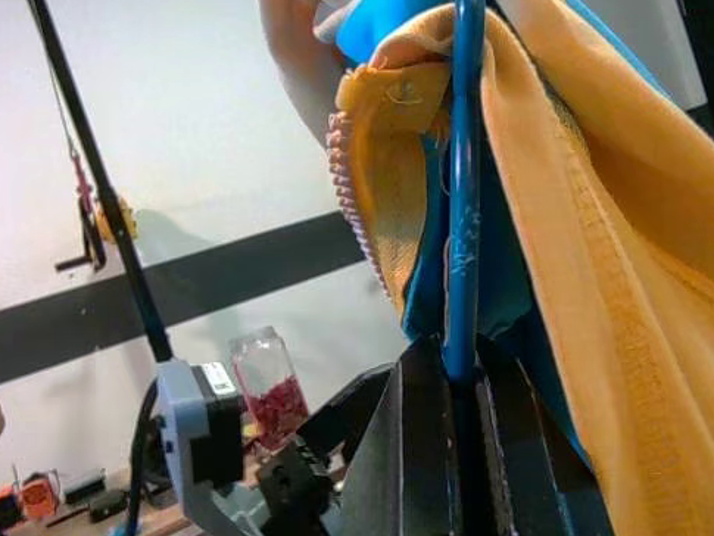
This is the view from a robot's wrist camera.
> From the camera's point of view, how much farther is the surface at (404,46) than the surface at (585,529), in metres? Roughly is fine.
0.04
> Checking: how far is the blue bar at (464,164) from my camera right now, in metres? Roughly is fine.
0.09
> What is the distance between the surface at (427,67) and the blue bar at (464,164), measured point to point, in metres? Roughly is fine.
0.02
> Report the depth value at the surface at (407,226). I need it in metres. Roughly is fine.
0.11
